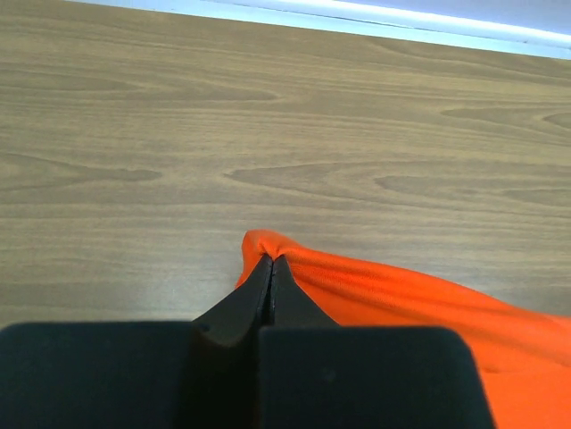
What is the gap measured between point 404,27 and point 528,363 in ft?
0.989

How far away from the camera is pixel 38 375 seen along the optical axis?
0.030 m

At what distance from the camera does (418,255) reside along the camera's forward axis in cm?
27.9

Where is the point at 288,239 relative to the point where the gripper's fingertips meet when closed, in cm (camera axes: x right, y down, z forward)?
(0.7, -0.2, 12.1)

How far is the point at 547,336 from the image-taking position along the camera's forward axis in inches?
10.17

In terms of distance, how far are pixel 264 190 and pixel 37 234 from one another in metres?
0.172

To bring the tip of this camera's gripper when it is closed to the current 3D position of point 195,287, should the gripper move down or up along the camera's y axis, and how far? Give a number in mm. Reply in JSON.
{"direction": "down", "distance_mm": 32}

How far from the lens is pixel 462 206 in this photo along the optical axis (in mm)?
292

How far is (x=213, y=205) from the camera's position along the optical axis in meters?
0.272

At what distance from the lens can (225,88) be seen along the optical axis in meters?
0.294

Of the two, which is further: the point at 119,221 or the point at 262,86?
the point at 262,86

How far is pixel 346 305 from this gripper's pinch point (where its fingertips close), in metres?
0.111

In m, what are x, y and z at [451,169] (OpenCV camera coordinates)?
(0.140, -0.042, 0.297)

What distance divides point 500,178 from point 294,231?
187 mm

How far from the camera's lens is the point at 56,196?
263 millimetres

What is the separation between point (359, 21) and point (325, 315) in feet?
1.040

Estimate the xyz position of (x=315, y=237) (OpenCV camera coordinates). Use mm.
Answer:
(22, 14, 275)

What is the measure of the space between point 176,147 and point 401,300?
0.207m

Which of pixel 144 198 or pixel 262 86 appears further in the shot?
pixel 262 86

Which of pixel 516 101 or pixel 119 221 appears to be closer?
pixel 119 221

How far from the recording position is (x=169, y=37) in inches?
11.77

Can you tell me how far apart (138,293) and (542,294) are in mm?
318

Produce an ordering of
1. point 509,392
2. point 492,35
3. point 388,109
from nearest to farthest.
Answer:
point 509,392
point 388,109
point 492,35

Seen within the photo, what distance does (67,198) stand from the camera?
0.864ft

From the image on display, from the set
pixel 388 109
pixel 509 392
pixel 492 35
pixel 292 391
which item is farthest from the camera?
pixel 492 35

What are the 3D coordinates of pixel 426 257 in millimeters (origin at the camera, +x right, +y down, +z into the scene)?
(112, 31, 280)

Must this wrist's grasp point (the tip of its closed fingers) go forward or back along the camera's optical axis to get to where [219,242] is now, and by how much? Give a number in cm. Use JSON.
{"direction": "forward", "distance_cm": 11.8}
